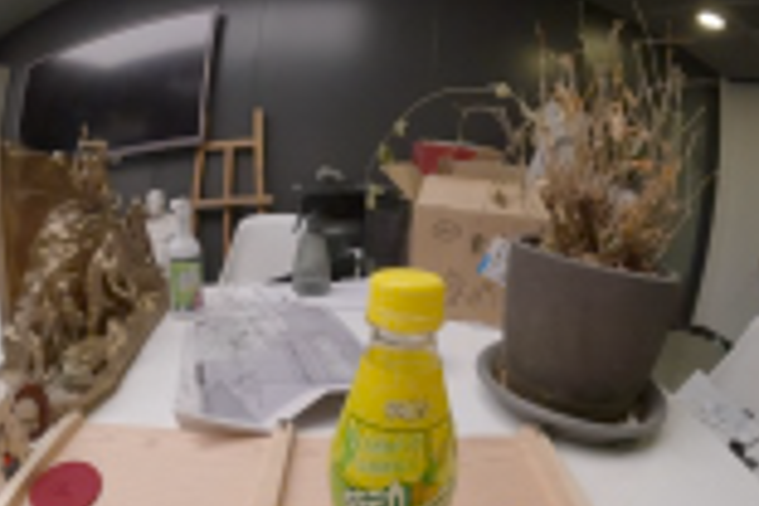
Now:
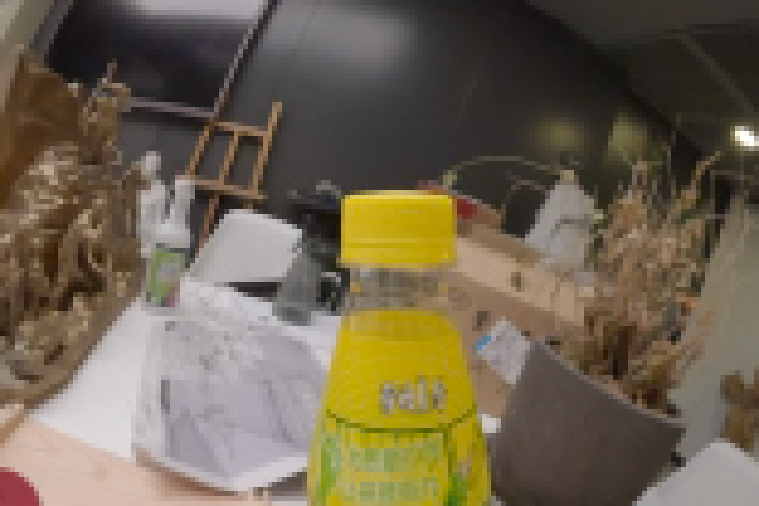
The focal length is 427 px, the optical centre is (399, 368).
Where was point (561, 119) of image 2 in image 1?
[528, 47]
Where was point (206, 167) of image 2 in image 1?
[209, 188]
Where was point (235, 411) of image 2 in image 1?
[264, 372]
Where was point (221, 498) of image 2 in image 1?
[253, 438]
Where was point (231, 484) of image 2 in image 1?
[260, 424]
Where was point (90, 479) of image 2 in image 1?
[142, 449]
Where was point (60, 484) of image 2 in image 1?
[117, 459]
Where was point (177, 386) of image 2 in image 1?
[210, 366]
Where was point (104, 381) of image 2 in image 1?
[148, 379]
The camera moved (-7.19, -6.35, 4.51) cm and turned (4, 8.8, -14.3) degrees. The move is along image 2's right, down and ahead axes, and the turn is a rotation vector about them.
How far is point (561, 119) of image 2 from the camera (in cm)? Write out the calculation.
Same point in image 1: (528, 47)
Lens distortion: too large to triangulate
Depth by eye ~ 224.5 cm
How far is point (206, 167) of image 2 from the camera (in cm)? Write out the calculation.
Same point in image 1: (209, 188)
Lens distortion: too large to triangulate
Depth by eye ~ 200.2 cm
